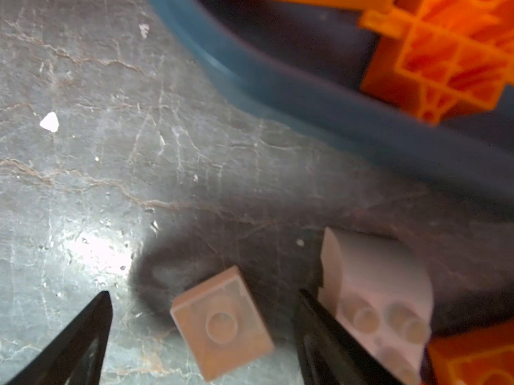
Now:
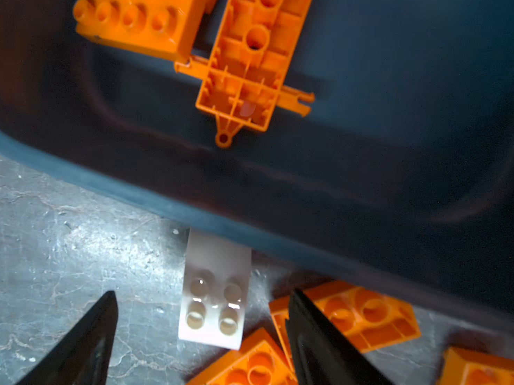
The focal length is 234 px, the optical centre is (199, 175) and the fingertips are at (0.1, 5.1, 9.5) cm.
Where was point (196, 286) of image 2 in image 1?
[365, 320]
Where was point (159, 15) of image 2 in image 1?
out of view
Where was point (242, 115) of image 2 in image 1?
[457, 87]
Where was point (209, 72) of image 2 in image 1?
[418, 27]
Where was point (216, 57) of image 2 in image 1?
[430, 9]
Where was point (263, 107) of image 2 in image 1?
[490, 78]
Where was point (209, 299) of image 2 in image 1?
[380, 338]
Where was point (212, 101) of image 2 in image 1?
[416, 65]
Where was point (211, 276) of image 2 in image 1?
[382, 306]
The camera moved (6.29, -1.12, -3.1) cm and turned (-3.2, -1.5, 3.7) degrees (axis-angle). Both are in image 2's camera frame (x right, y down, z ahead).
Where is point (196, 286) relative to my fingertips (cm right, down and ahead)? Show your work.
Match in image 1: (365, 320)
Lens distortion: small
With the camera's turn undone = (365, 320) rotated by (3.2, 1.5, -3.7) degrees = (378, 294)
Shift in x = 378 - 196 = 182 px
Pixels from centre = 378 - 199 = 179 px
Depth = (focal length · move right - pixels from centre · move ahead) / shift = (234 · 6.29 - 179 · (-3.1)) / 182 = (1471.86 - (-554.9)) / 182 = 2026.76 / 182 = 11.1 cm
Right of the camera ≈ -0.1 cm
Down from the camera ≈ 5.0 cm
From the fingertips = (right, down, depth) - fingertips = (-0.1, 5.0, 11.1) - (0.1, 5.1, 9.5) = (-0.2, -0.1, 1.6) cm
Would closing now pinch that exact spot? maybe
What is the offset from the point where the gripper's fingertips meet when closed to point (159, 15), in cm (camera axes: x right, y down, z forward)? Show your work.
Match in image 1: out of view, so can't triangulate
Estimated depth ≈ 9.3 cm
Right of the camera ≈ -1.6 cm
Down from the camera ≈ -5.9 cm
From the fingertips = (right, down, depth) - fingertips = (-1.6, -5.9, 9.3) - (0.1, 5.1, 9.5) = (-1.7, -11.0, -0.2) cm
Would closing now pinch that exact spot? no
